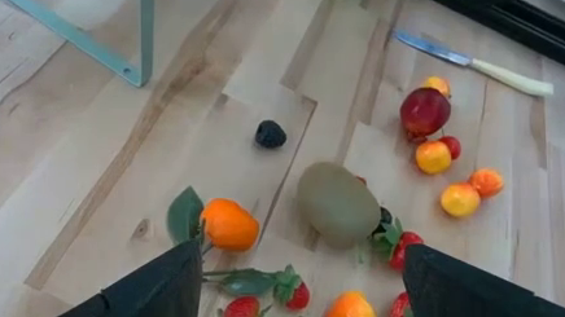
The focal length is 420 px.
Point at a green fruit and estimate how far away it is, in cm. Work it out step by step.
Pixel: (338, 207)
Opposite edges: (304, 172), (367, 235)
Size in pixels = sqrt((367 - 304)^2 + (235 - 172)^2) = 89 px
Physical size ≈ 7.0 cm
Depth = focal length * physical size / size in pixels = 420 * 7.0 / 89 = 33.0 cm
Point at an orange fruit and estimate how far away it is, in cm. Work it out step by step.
Pixel: (232, 227)
Opposite edges: (206, 205), (249, 248)
Size in pixels = sqrt((249 - 206)^2 + (248 - 205)^2) = 61 px
Physical size ≈ 4.2 cm
Depth = focal length * physical size / size in pixels = 420 * 4.2 / 61 = 28.9 cm
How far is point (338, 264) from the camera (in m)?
0.335
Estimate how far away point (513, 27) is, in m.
0.570
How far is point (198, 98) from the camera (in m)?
0.381
